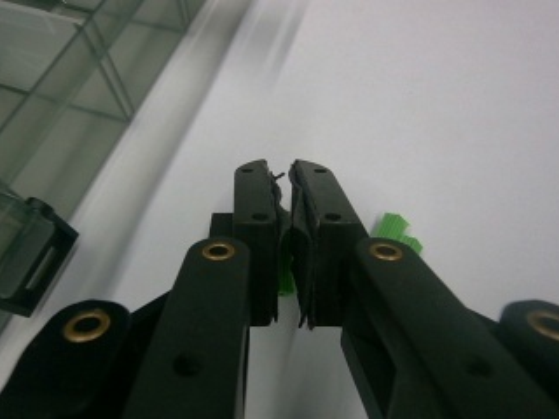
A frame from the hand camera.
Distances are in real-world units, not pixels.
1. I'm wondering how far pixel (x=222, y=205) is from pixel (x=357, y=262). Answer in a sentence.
The real-world distance between pixel (x=357, y=262) and pixel (x=222, y=205) is approximately 57 mm.
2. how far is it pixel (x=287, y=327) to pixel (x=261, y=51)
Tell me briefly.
Pixel (x=287, y=327) and pixel (x=261, y=51) are 107 mm apart.
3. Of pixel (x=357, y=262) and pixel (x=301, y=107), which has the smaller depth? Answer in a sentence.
In the depth comparison of pixel (x=357, y=262) and pixel (x=301, y=107), the closer one is pixel (x=357, y=262).
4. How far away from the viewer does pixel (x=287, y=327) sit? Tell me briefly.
Pixel (x=287, y=327) appears at a camera distance of 104 mm.
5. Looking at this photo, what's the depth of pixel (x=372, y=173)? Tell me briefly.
Measured from the camera, pixel (x=372, y=173) is 126 mm away.
